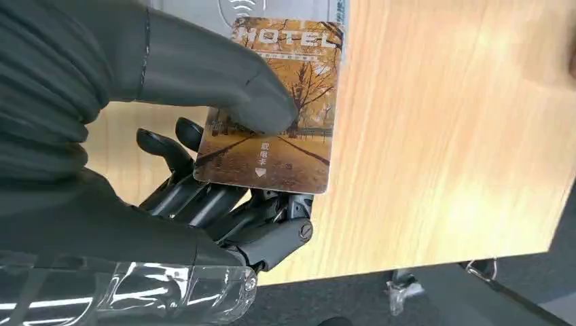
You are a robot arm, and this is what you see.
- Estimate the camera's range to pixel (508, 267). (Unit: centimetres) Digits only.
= 190.9
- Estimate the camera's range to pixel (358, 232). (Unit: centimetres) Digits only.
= 27.2
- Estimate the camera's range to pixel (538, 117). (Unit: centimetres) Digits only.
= 34.2
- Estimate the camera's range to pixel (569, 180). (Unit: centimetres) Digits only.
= 39.9
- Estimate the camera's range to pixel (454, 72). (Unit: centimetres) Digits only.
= 27.2
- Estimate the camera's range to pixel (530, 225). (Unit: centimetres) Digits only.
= 39.2
